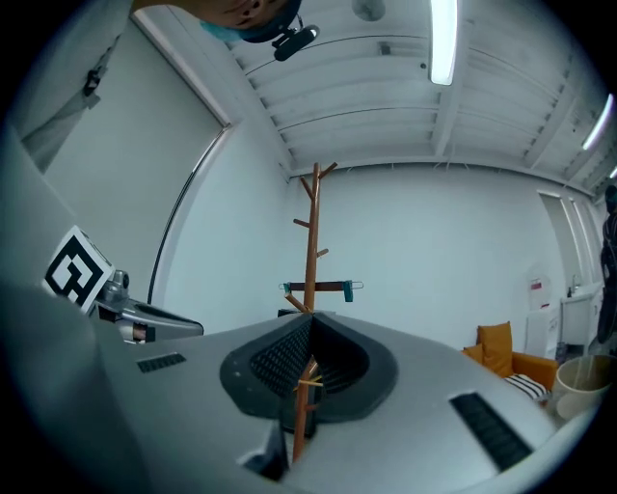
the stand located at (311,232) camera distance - 490 mm
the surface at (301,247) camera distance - 1634 mm
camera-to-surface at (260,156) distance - 1392 mm
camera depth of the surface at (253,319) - 1194 mm
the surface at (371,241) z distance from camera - 1402 mm
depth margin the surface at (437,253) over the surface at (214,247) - 253 mm
